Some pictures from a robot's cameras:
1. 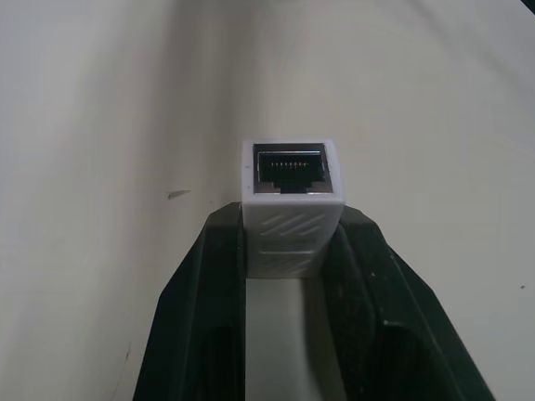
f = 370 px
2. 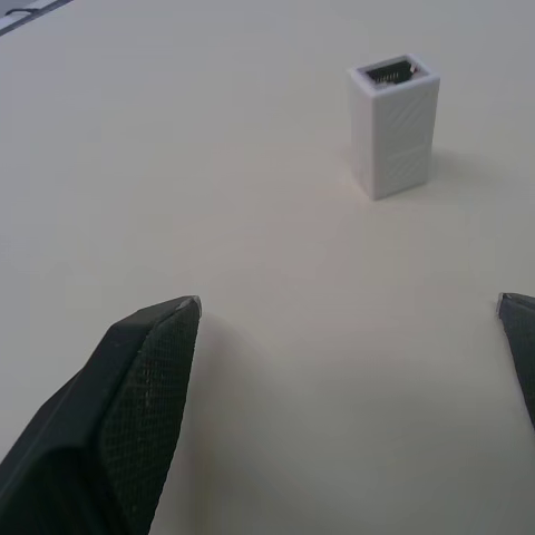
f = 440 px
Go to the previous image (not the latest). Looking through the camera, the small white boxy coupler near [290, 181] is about three inches away.
